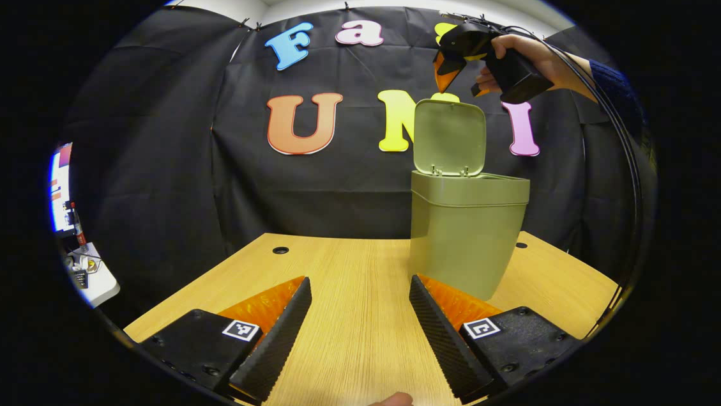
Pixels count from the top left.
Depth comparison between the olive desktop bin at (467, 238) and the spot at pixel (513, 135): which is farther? the spot at pixel (513, 135)
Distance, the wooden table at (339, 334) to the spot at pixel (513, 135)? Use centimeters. 94.0 centimeters
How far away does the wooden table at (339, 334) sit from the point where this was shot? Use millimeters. 267 millimeters
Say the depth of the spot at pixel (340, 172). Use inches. 28.6 inches
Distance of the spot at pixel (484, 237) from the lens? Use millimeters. 272 millimeters
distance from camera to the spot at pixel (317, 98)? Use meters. 0.683 meters
